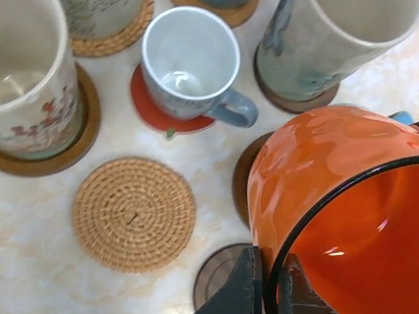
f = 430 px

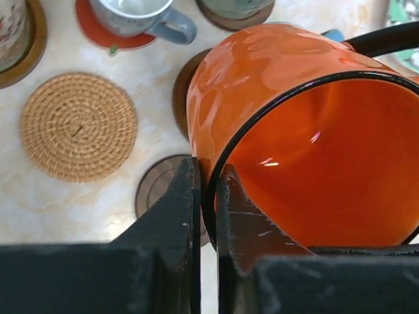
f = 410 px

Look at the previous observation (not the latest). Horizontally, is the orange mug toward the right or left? right
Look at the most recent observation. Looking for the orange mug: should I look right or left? right
